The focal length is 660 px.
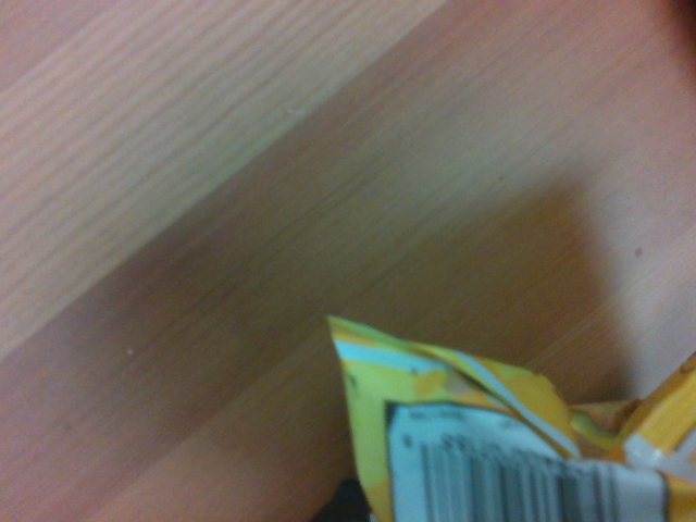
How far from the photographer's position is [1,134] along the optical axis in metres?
0.11
